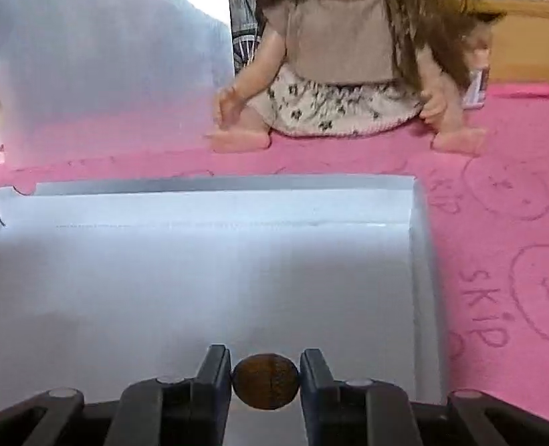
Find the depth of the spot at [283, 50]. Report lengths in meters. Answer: 0.397 meters
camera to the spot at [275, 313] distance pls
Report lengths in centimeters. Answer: 24.6 centimeters
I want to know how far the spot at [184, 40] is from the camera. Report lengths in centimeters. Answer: 40.2 centimeters
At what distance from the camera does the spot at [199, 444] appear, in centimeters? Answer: 8.9 centimeters
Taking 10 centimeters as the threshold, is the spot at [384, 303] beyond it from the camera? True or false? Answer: True
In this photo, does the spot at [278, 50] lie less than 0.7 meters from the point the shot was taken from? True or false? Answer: True
